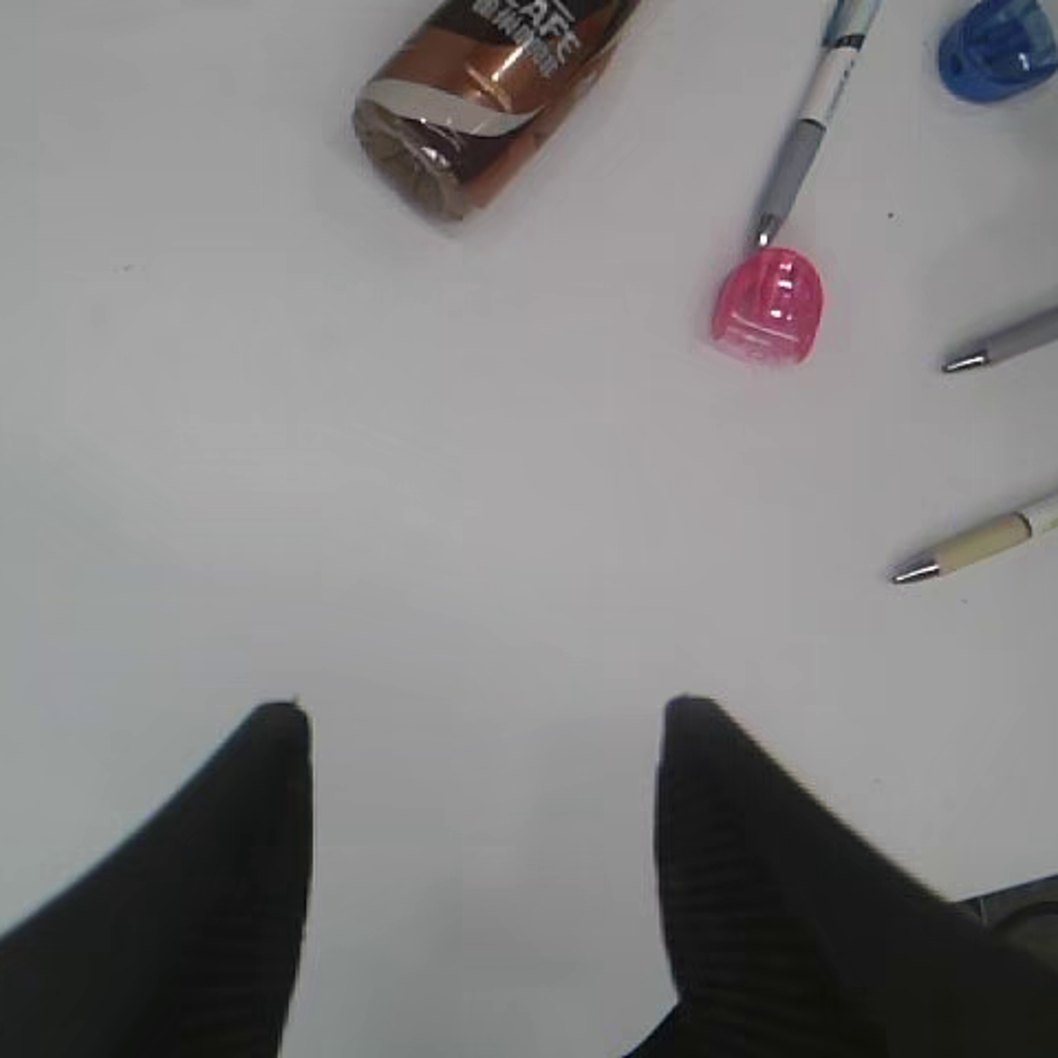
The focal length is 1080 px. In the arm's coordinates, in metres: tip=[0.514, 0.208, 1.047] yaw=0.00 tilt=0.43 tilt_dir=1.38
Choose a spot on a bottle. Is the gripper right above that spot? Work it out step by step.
Bottle: at (490, 78)
Where the gripper would land: (409, 619)
Gap right in the image ~ 0.023 m
Gap up in the image ~ 0.181 m
Image right, in the arm's axes = (cos(yaw), sin(yaw)) = (cos(0.00), sin(0.00)) = (1.000, 0.000)
Image up, in the arm's axes = (-sin(yaw), cos(yaw)) = (0.000, 1.000)
Move = gap right * image right + gap up * image up = 0.023 * (1.000, 0.000) + 0.181 * (0.000, 1.000) = (0.023, 0.181) m
Target = tip + move = (0.514, 0.208) + (0.023, 0.181) = (0.537, 0.389) m
Length of the move = sqrt(0.023**2 + 0.181**2) = 0.182 m
Lined up (within 0.02 m)? 0.182 >= 0.02, so no
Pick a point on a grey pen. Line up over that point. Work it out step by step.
Grey pen: at (794, 155)
Where the gripper would land: (409, 619)
Gap right in the image ~ 0.145 m
Gap up in the image ~ 0.177 m
Image right, in the arm's axes = (cos(yaw), sin(yaw)) = (cos(0.00), sin(0.00)) = (1.000, 0.000)
Image up, in the arm's axes = (-sin(yaw), cos(yaw)) = (0.000, 1.000)
Move = gap right * image right + gap up * image up = 0.145 * (1.000, 0.000) + 0.177 * (0.000, 1.000) = (0.145, 0.177) m
Target = tip + move = (0.514, 0.208) + (0.145, 0.177) = (0.659, 0.385) m
Length of the move = sqrt(0.145**2 + 0.177**2) = 0.229 m
Lined up before the move (within 0.02 m)? 0.229 >= 0.02, so no
